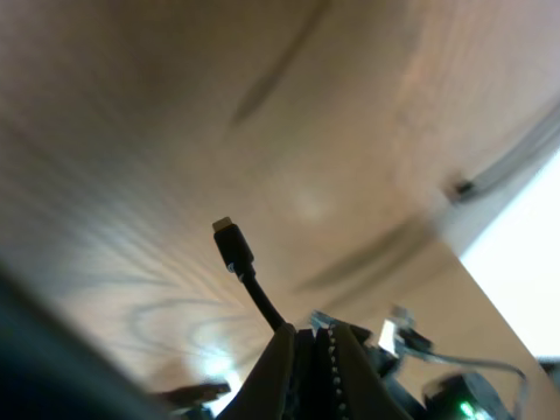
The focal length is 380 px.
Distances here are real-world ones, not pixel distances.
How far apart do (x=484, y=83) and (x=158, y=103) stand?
21.9 cm

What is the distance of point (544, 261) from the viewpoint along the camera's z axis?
76.4 centimetres

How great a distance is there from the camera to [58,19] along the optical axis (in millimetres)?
104

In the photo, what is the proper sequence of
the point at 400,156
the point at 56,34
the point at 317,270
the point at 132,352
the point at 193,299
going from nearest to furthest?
the point at 56,34, the point at 400,156, the point at 193,299, the point at 132,352, the point at 317,270

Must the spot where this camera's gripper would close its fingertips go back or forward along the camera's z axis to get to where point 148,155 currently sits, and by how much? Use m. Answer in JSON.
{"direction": "forward", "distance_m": 0.067}

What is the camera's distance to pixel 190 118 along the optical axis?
0.506ft

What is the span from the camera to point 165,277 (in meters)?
0.264

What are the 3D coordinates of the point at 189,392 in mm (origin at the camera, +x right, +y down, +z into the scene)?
(-151, 309, 653)

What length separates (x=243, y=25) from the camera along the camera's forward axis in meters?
0.130

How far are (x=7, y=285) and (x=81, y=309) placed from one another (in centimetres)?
6.1

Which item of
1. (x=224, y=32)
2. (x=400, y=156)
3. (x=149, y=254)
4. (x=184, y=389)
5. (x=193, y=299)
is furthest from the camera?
(x=184, y=389)

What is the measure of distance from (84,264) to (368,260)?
397mm

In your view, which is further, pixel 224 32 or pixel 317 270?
pixel 317 270

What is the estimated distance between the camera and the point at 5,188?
0.467 ft

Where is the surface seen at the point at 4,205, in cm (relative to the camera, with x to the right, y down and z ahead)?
(-10.1, -0.2, 14.9)

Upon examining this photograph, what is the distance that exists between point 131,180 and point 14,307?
0.106 meters

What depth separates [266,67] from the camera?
0.150 meters

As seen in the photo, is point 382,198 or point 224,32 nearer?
point 224,32

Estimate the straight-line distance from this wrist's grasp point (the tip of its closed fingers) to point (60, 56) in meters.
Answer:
0.105

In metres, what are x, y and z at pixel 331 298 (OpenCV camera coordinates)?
(0.088, 0.148, 0.634)

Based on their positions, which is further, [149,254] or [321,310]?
[321,310]

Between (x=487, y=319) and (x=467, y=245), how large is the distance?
29.9 cm

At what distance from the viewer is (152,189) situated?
0.180 m

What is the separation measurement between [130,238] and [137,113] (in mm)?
86

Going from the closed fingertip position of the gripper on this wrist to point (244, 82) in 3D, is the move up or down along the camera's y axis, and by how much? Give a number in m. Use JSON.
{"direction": "up", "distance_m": 0.084}

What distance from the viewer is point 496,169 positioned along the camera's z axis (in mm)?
456

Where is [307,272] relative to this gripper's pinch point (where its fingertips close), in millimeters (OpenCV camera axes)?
(24, 36, 331)
